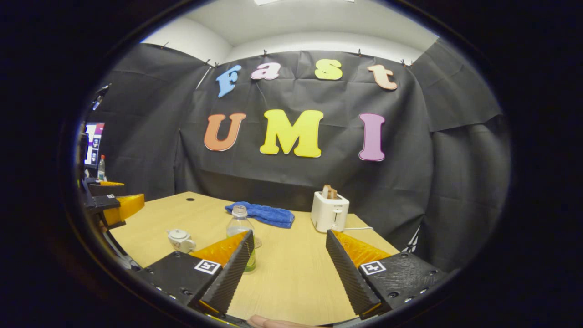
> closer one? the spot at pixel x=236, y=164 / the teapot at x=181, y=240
the teapot at x=181, y=240
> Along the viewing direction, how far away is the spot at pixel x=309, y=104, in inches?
approximately 31.9 in
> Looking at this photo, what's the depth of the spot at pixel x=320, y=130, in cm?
approximately 77.4 cm
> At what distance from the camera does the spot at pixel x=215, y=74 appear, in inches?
approximately 40.1 in
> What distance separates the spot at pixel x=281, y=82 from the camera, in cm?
approximately 86.5 cm
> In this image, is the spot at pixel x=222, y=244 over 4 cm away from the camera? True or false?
true
